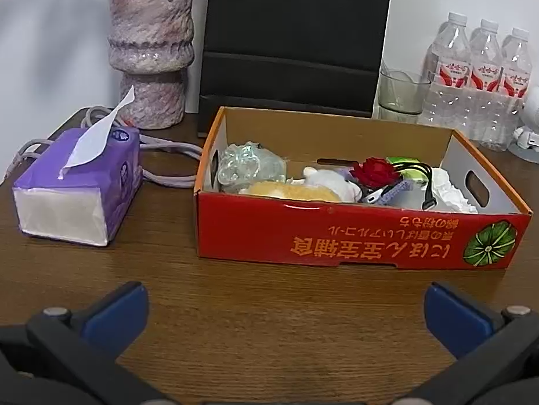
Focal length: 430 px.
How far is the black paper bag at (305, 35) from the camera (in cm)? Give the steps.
Physical size ≈ 25.6 cm
Edge pixels: (204, 22), (383, 46)
Size in the image = √((383 - 204)² + (46 - 22)²) = 181 px
Distance = focal length · physical size / size in the image = 430 · 25.6 / 181 = 60.8 cm
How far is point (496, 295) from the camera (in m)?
0.392
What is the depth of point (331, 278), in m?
0.397
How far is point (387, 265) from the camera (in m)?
0.421
